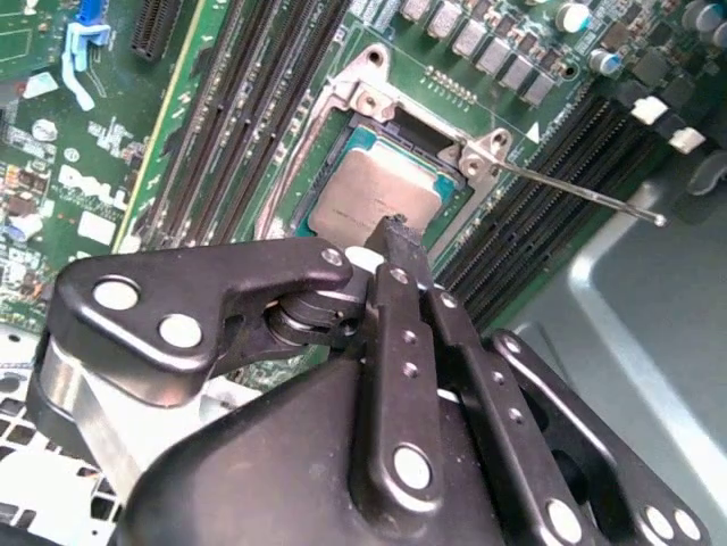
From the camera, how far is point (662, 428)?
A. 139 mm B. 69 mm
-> A
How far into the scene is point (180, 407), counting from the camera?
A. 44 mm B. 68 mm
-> B
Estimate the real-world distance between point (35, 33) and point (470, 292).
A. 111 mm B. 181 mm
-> B
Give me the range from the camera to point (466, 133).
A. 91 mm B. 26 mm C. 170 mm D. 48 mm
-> C
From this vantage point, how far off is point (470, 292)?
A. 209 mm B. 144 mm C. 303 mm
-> A
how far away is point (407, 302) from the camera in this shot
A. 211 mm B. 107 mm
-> B
